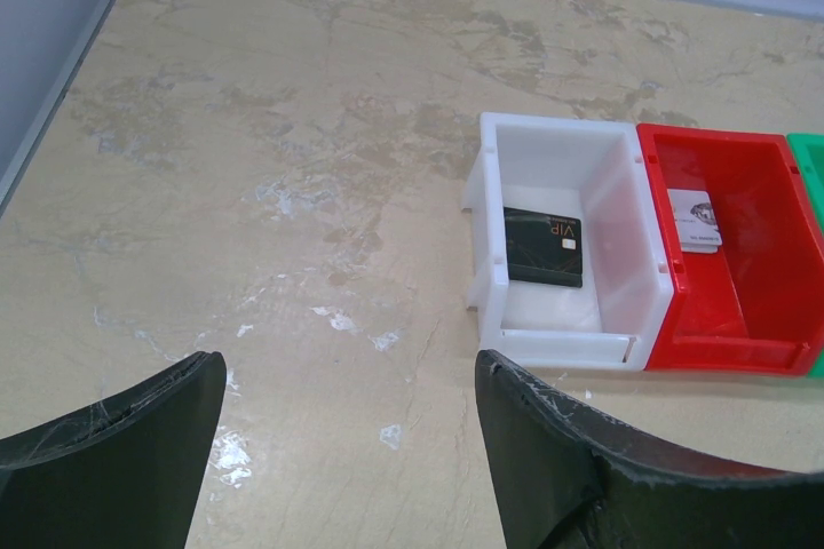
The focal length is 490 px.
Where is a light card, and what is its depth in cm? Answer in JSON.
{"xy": [694, 220], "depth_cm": 42.0}
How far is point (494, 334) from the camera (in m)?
0.33
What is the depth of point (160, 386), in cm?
10.8
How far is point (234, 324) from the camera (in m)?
0.37
